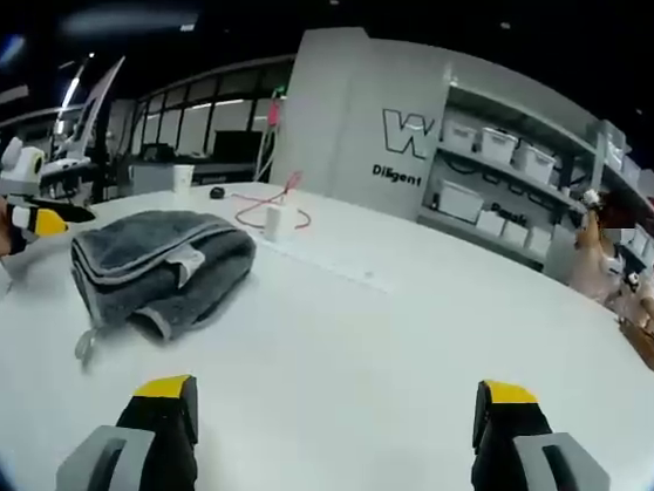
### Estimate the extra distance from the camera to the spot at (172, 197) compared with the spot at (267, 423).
529 millimeters

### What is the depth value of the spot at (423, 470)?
98 millimeters

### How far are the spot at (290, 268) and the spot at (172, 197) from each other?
550 millimeters

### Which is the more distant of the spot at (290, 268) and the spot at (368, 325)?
The spot at (290, 268)

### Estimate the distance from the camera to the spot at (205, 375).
144 millimeters

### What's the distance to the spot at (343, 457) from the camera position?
107 millimeters

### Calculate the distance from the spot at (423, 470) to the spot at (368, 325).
168 millimeters

